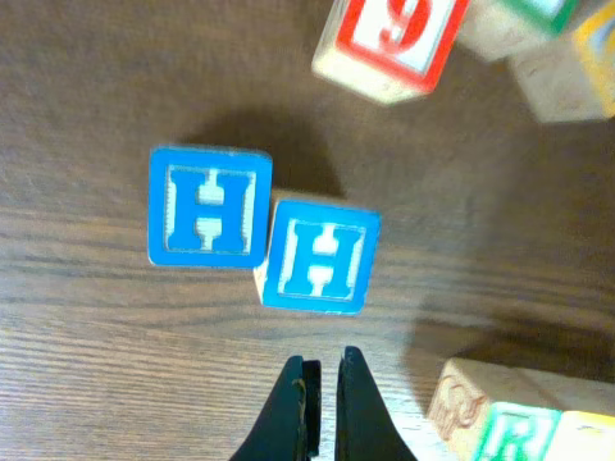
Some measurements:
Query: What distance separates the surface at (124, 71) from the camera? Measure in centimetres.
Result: 12.7 cm
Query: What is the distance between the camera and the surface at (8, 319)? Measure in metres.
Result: 0.134 m
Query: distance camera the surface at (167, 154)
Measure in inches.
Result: 4.1 in
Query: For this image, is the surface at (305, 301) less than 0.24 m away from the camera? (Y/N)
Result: Y
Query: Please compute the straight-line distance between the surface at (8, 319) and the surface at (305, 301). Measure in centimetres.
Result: 9.8 cm
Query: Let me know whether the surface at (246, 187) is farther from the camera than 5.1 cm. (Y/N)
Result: Y
